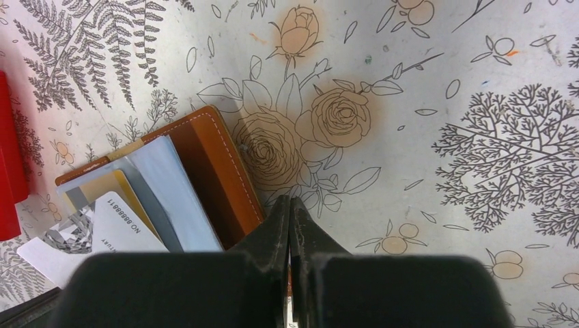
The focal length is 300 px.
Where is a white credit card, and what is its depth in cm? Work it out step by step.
Pixel: (103, 229)
Edges: (47, 277), (140, 220)
Apparent span = √((140 - 47)² + (277 - 220)²) = 109 px
Actual span ≈ 5.2 cm
Depth = focal length · actual span / apparent span = 300 · 5.2 / 109 = 14.3 cm
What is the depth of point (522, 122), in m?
0.107
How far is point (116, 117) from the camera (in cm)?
17.3
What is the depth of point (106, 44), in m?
0.157
